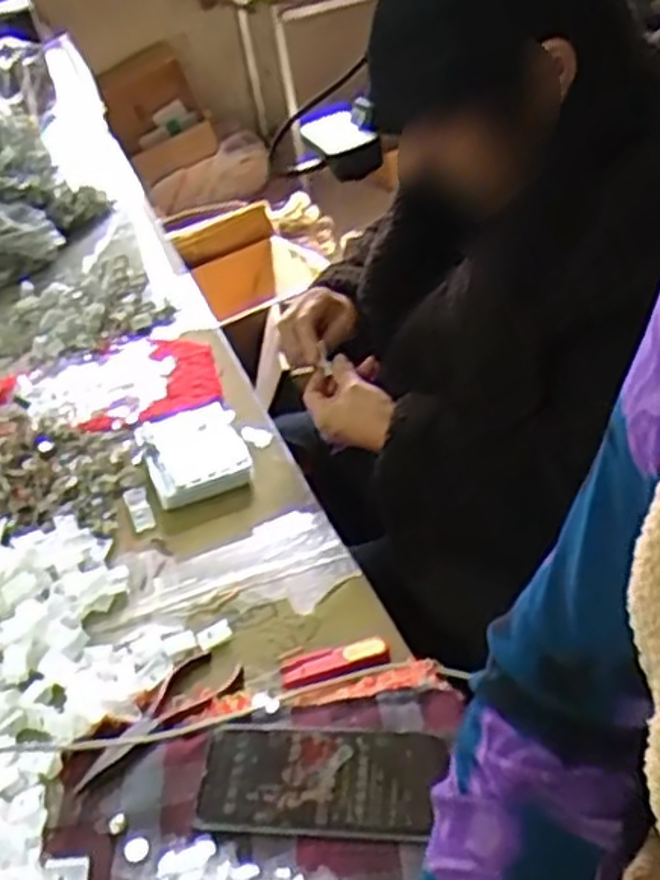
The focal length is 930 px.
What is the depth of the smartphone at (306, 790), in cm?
60.2
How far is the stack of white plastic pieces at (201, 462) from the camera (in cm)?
95.0
